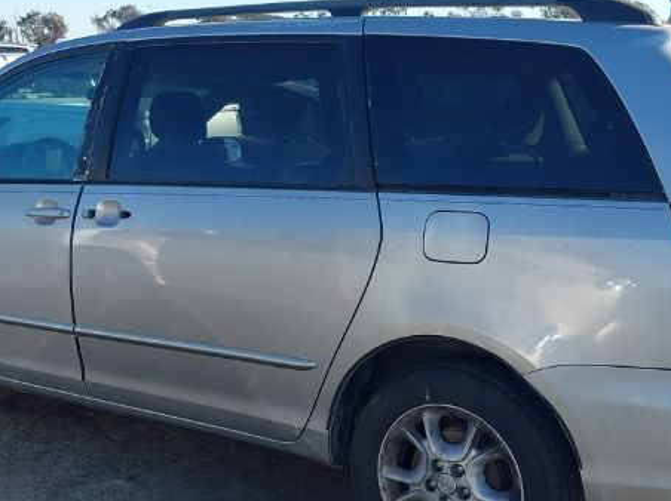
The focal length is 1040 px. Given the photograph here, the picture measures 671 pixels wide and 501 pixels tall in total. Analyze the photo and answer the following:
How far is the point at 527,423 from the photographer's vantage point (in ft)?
10.6

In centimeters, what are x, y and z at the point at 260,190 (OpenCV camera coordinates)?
(-27, -22, 379)

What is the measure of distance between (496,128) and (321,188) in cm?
66

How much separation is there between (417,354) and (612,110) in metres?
1.03

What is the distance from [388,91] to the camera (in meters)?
3.64

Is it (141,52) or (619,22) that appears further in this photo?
(141,52)

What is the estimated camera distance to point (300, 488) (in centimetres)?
429

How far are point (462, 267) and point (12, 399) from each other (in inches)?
117

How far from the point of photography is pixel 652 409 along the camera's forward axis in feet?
9.97

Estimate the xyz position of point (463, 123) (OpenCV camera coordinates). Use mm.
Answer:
(429, -424, 3479)

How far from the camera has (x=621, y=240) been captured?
3.07 m

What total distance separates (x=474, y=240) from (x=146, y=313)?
1.40 m

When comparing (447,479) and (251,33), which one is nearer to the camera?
(447,479)

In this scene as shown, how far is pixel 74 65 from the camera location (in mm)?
4499

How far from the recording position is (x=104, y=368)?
4.22 m

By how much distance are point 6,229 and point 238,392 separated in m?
1.32

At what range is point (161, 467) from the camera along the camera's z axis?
4.48 metres

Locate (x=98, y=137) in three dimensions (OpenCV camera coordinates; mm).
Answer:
(-968, -465, 4265)

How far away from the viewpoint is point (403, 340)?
3.44 meters

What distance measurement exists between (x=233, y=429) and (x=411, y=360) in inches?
32.4

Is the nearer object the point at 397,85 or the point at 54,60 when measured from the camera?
the point at 397,85
